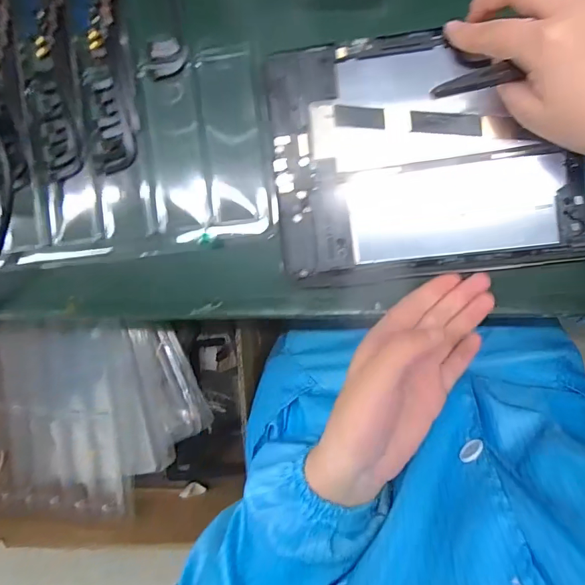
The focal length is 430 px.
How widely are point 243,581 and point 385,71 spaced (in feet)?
1.123

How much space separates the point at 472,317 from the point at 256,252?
0.157 m

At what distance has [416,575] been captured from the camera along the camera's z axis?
0.244m

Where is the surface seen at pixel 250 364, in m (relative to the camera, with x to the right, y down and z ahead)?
(-0.048, 0.085, 0.536)

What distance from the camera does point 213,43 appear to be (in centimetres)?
30.5

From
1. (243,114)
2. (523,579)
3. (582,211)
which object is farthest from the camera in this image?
(243,114)

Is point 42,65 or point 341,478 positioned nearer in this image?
point 341,478

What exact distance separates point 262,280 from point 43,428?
1.575 feet

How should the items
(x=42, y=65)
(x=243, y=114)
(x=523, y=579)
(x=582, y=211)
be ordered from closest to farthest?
1. (x=523, y=579)
2. (x=582, y=211)
3. (x=243, y=114)
4. (x=42, y=65)

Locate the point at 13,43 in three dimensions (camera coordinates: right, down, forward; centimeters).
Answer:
(-20.5, -18.6, 32.8)

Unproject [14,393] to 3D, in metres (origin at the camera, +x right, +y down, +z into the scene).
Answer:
(-0.368, 0.131, 0.637)

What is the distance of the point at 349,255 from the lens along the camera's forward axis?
278mm

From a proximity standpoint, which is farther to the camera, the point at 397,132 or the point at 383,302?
the point at 383,302

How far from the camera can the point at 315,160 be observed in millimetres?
275

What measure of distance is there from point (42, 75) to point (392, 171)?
27.5 cm

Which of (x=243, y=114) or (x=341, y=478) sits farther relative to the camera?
(x=243, y=114)

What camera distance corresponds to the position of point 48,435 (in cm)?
63.6

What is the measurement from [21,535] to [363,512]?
62.1 centimetres

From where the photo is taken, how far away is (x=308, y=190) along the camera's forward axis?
10.92 inches

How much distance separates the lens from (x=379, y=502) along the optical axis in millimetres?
276

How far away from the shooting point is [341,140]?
27.2 centimetres

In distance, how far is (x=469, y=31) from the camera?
0.754 feet

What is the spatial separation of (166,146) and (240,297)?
12.2 centimetres
